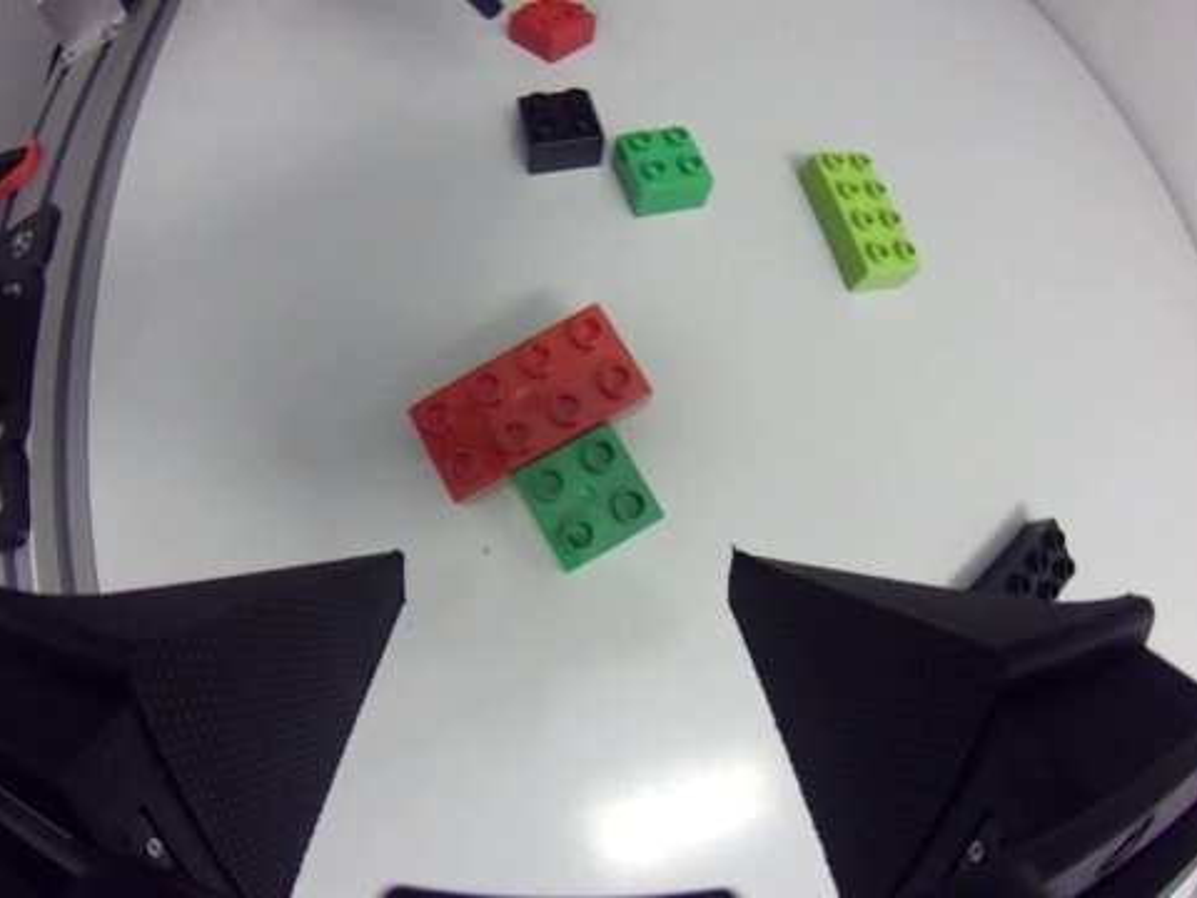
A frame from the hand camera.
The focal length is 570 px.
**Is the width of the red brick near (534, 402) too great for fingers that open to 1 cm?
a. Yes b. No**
a.

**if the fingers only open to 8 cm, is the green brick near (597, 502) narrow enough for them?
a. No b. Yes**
b.

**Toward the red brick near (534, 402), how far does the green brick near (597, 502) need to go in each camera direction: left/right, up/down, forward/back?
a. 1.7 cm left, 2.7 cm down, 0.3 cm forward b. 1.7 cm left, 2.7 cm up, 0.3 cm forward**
b.

